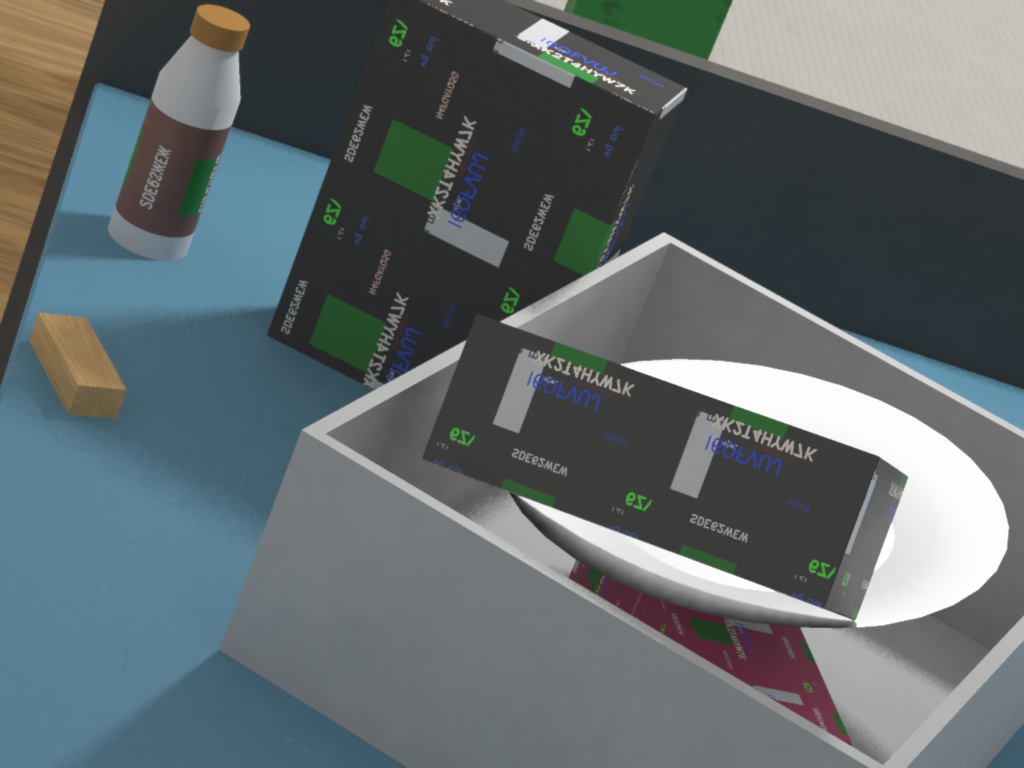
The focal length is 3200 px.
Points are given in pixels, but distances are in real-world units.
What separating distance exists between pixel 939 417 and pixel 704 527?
12.82 inches

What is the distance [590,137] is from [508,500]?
0.194m

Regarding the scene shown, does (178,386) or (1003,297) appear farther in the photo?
(1003,297)

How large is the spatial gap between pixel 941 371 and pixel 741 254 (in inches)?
5.90

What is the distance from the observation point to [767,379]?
5.421 feet

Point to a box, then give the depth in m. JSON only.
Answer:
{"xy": [468, 183], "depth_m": 1.676}

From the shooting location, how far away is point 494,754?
140.4 centimetres

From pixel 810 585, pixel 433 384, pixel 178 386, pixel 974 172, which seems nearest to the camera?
pixel 810 585

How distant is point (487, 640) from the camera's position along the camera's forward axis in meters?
1.390

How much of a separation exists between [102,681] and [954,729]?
14.79 inches

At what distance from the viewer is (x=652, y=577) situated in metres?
1.475

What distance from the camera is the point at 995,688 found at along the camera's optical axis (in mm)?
1474

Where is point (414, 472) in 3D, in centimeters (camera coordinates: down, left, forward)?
(4.3, 4.7, 154.9)

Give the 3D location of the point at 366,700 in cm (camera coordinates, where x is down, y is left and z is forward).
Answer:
(14.1, 6.5, 142.7)

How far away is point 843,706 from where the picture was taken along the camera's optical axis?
160.8 cm

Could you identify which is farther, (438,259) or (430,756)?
(438,259)

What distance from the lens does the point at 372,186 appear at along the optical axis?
5.562 ft

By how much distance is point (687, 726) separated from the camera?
1357 mm
